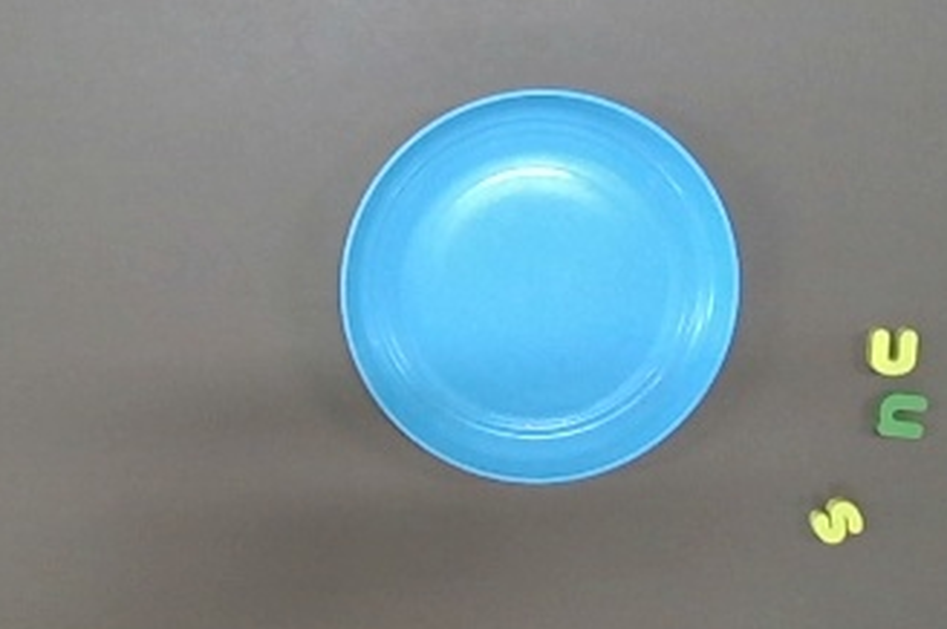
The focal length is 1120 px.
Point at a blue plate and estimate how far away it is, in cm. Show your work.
Position in the image: (541, 246)
Edge pixels: (400, 426), (680, 146)
Apparent span = sqrt((680 - 400)^2 + (426 - 146)^2) = 396 px
Physical span ≈ 19.6 cm
Depth = focal length * physical span / apparent span = 1120 * 19.6 / 396 = 55.4 cm
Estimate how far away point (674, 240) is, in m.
0.57
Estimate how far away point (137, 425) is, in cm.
59.4
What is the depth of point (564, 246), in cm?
57.2
